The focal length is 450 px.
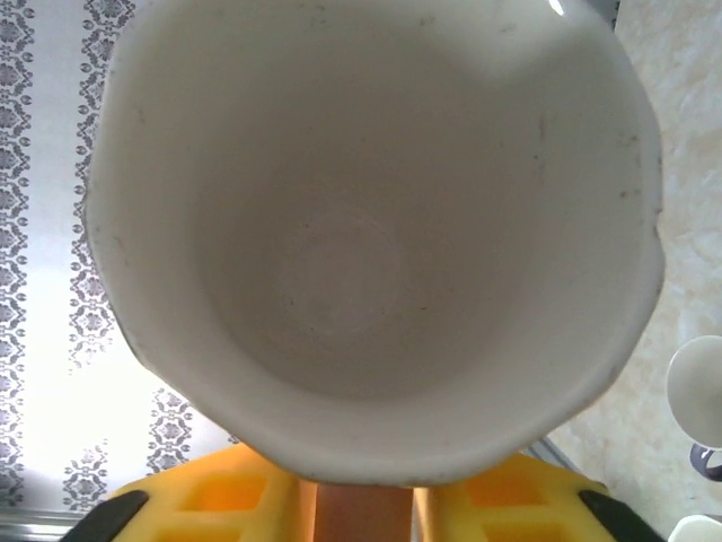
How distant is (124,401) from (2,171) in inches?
15.78

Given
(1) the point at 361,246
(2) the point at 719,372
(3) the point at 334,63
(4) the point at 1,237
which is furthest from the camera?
(4) the point at 1,237

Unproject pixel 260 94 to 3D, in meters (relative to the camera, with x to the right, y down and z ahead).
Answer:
(-0.020, -0.035, 0.086)

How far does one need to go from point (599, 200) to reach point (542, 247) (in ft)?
0.047

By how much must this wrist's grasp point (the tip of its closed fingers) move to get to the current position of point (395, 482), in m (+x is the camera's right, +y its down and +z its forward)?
(0.004, -0.010, -0.039)

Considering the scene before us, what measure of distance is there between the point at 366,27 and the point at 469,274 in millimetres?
55

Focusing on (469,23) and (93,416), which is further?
(93,416)

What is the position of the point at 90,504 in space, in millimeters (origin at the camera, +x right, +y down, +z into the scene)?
(-474, 400, 769)

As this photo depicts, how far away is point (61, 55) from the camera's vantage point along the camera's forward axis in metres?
0.640

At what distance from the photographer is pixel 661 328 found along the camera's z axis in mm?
502

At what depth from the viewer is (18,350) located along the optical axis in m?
0.703

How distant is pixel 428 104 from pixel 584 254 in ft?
0.145

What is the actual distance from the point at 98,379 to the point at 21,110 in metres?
0.428

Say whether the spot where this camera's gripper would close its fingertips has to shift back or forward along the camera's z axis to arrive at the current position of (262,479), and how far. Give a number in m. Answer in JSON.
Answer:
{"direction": "back", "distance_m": 0.024}

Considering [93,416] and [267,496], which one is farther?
[93,416]

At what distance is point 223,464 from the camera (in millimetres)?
72

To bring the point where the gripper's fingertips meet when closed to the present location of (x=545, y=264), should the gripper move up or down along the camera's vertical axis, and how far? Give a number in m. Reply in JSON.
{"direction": "up", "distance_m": 0.037}

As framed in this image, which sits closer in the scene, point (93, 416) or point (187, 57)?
point (187, 57)

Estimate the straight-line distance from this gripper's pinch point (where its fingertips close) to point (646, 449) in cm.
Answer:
54.5

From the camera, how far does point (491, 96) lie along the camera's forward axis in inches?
3.28

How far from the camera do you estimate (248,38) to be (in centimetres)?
7.6

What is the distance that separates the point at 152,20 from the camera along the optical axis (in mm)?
64

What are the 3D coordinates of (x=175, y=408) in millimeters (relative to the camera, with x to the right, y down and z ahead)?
(-317, 226, 753)

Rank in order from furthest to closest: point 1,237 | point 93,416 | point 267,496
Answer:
point 93,416
point 1,237
point 267,496

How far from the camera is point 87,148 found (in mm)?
665

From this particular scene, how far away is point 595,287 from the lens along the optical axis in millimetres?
68

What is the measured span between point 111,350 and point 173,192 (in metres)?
0.759
